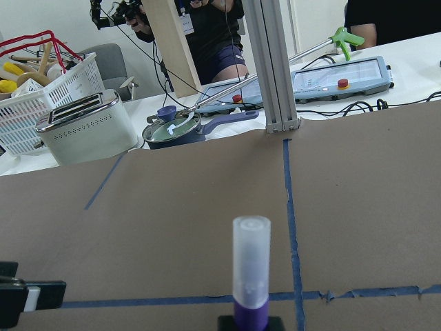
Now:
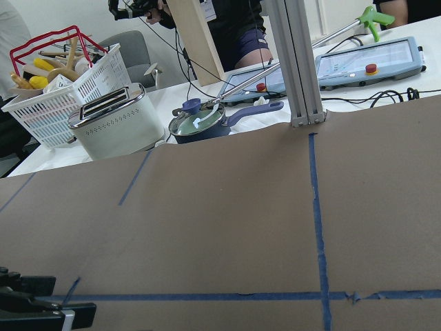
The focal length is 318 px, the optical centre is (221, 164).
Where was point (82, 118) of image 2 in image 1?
[51, 122]
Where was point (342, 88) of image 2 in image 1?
[315, 102]
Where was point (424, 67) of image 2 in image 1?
[392, 83]
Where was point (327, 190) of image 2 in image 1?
[301, 192]
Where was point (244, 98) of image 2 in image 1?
[220, 109]
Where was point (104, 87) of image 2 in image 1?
[77, 95]
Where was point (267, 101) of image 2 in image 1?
[243, 111]
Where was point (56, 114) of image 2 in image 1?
[24, 120]
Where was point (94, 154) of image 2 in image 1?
[62, 161]
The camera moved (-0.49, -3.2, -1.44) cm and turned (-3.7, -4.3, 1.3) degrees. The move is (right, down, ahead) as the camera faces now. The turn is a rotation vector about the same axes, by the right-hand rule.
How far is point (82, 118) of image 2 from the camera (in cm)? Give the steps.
Match in image 1: (51, 122)
Lens distortion: small
With the camera's turn undone = (51, 122) rotated by (3.7, 4.3, -1.3) degrees = (78, 106)
Parallax in y = 106 - 118 = -12 px
Pixels from centre = 106 - 164 = -58 px
Depth = (focal length * move down - pixels from centre * move ahead) / parallax = (318 * (-3.2) - (-58) * (-1.44)) / (-12) = (-1017.6 - 83.52) / (-12) = -1101.12 / (-12) = 91.8 cm
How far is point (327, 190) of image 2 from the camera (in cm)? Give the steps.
Match in image 1: (301, 192)
Lens distortion: small
With the camera's turn undone = (301, 192) rotated by (3.7, 4.3, -1.3) degrees = (327, 170)
Parallax in y = 170 - 190 = -20 px
Pixels from centre = 170 - 164 = 6 px
Depth = (focal length * move down - pixels from centre * move ahead) / parallax = (318 * (-3.2) - 6 * (-1.44)) / (-20) = (-1017.6 - (-8.64)) / (-20) = -1008.96 / (-20) = 50.4 cm
